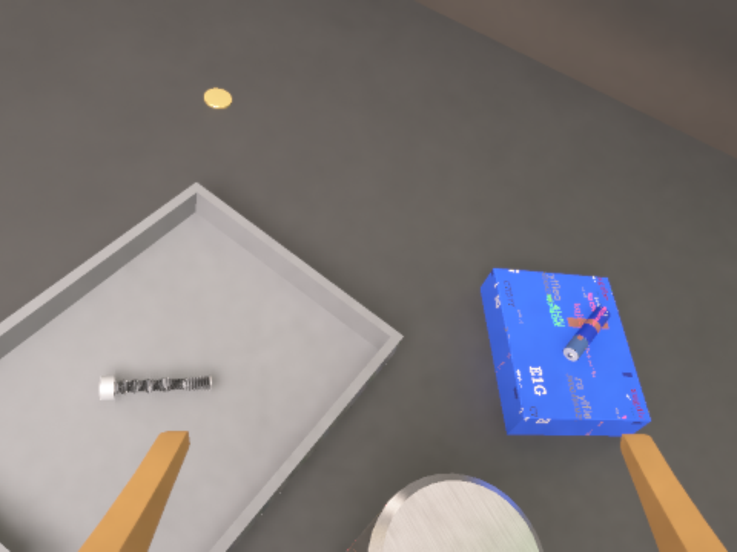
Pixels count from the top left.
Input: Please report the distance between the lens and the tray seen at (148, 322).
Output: About 39cm.
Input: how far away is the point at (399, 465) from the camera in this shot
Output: Roughly 38cm.
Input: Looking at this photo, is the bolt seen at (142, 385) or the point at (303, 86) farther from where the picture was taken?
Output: The farther one is the point at (303, 86).
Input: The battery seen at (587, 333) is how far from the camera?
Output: I'd estimate 42cm.
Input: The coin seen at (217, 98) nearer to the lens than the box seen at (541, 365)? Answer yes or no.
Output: no
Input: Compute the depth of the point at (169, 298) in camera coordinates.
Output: Roughly 40cm from the viewpoint.
